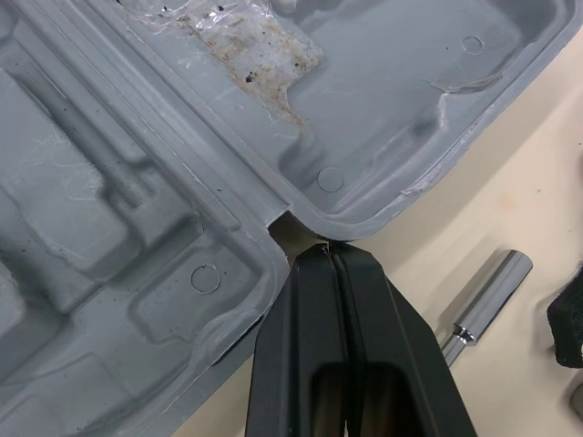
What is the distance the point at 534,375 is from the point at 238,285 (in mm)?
92

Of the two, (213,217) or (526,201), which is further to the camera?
(526,201)

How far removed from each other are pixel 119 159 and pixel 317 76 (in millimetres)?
67

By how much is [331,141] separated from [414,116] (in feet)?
0.095

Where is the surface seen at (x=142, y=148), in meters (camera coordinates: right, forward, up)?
(-0.040, 0.096, 0.020)

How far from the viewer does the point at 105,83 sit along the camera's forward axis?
0.096m

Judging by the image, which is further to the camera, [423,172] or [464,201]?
[464,201]

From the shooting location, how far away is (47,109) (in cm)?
10.1

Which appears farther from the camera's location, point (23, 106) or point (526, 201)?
point (526, 201)

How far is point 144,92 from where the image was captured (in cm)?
9.4

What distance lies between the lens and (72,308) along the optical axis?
0.093m

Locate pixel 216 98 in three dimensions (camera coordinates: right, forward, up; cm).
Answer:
(-2.2, 10.2, 3.5)

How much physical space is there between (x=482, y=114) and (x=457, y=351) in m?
0.068

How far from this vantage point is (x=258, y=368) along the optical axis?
0.197ft

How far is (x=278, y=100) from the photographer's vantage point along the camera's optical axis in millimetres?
112

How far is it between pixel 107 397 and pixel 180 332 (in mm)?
23

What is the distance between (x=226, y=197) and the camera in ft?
0.291

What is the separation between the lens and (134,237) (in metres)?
0.094

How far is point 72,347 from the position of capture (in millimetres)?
91

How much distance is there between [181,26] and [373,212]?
0.083 m

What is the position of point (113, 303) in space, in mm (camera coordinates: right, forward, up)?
(-47, 95, -22)
